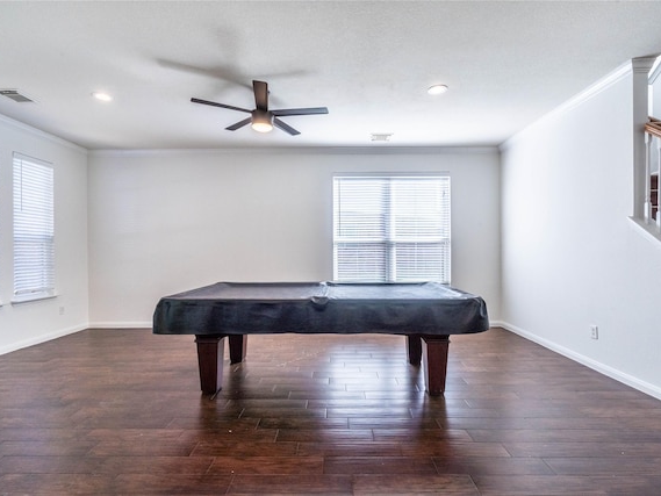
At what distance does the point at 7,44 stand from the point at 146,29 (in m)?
1.05

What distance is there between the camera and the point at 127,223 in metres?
4.71

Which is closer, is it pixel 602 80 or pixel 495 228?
pixel 602 80

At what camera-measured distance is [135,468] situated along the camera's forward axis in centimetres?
165

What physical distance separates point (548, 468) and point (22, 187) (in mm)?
5458

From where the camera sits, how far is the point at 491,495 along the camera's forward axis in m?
1.42

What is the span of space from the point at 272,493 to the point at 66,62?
3.21 meters

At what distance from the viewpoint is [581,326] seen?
9.94ft

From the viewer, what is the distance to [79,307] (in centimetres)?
459

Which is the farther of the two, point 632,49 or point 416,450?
point 632,49

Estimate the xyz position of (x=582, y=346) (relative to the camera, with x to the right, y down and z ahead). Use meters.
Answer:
(2.38, 0.93, 3.01)

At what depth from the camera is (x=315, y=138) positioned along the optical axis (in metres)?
4.24

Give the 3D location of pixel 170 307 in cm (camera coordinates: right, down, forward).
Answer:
(-113, 42, 233)

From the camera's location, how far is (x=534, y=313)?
3.79 meters

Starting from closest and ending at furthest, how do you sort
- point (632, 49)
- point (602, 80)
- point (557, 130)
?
1. point (632, 49)
2. point (602, 80)
3. point (557, 130)

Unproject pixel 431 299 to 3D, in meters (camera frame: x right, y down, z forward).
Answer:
(0.71, 0.36, 2.27)

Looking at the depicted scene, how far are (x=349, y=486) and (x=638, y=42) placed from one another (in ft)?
10.9

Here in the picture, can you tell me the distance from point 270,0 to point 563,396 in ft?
10.7

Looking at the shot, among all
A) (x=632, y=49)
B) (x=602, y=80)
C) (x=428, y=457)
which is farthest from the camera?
(x=602, y=80)

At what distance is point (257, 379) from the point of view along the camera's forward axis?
9.14 ft

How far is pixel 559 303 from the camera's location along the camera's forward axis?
3349 mm

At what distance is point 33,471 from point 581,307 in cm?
414
